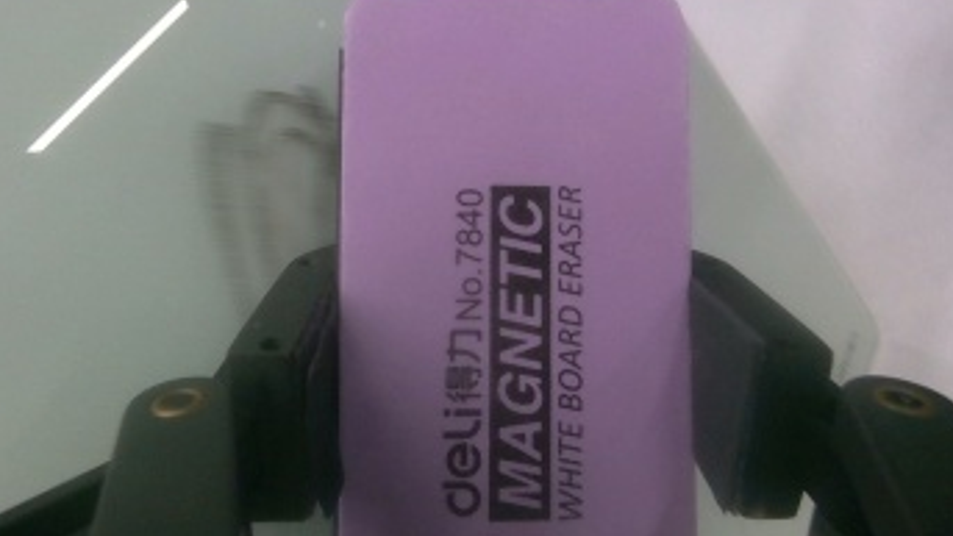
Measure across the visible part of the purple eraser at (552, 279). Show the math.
Actual span ≈ 4.8 cm
Endpoints: (343, 279), (687, 279)
Span in pixels = 687 − 343 = 344 px
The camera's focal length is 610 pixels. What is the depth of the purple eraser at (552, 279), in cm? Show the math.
Depth = focal length × actual span / span in pixels = 610 × 4.8 / 344 = 8.5 cm
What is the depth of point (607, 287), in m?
0.08
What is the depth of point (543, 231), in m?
0.08
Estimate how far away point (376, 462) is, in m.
0.08
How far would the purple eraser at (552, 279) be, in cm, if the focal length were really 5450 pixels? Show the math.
Depth = focal length × actual span / span in pixels = 5450 × 4.8 / 344 = 76.0 cm
